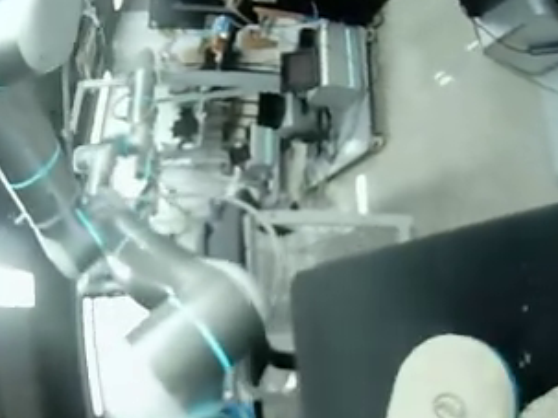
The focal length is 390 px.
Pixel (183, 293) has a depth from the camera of 0.40 m.
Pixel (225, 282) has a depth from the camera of 0.39 m.
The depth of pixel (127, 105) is 1.74 m.
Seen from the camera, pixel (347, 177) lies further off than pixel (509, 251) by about 1.96 m.
